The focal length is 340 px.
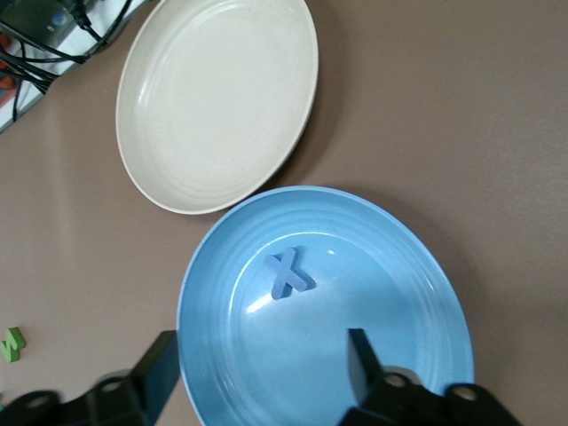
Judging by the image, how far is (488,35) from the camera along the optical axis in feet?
0.645

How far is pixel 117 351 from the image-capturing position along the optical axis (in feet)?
1.069

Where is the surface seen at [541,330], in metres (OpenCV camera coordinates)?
(0.132, 0.060, 0.176)

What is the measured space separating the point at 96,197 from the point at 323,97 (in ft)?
0.856

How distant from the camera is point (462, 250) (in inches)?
7.70

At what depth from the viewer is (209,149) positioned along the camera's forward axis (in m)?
0.286

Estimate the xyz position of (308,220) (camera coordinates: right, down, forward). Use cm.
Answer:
(1.5, 0.4, 23.2)

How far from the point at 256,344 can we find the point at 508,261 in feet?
0.554

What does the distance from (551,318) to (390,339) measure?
0.082 m

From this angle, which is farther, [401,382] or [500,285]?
[500,285]

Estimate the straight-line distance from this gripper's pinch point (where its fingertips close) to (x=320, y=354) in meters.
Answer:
0.077

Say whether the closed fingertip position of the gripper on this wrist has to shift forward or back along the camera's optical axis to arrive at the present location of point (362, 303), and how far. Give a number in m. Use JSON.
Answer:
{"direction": "forward", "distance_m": 0.052}

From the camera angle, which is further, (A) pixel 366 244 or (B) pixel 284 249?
(B) pixel 284 249

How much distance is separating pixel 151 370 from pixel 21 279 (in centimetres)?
40.2

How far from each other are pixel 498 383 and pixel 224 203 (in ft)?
0.656

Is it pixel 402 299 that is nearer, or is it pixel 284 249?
pixel 402 299

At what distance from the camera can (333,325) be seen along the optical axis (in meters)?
0.224

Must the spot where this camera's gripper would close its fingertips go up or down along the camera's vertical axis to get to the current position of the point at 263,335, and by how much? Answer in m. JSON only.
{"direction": "down", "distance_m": 0.027}

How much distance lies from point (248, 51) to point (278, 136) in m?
0.080

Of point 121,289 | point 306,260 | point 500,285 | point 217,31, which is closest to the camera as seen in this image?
point 500,285

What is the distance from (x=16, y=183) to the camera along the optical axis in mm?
436

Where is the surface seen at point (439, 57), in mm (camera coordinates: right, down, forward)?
(94, -96, 208)

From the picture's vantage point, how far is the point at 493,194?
19.0 centimetres

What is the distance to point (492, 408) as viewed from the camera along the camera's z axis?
0.307 ft

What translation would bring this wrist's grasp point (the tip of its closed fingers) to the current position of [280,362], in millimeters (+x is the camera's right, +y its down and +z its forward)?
(7, 44, 75)

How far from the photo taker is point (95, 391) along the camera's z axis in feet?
0.347

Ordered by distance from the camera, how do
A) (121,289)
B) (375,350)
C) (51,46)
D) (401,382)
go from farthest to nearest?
(51,46) > (121,289) > (375,350) > (401,382)
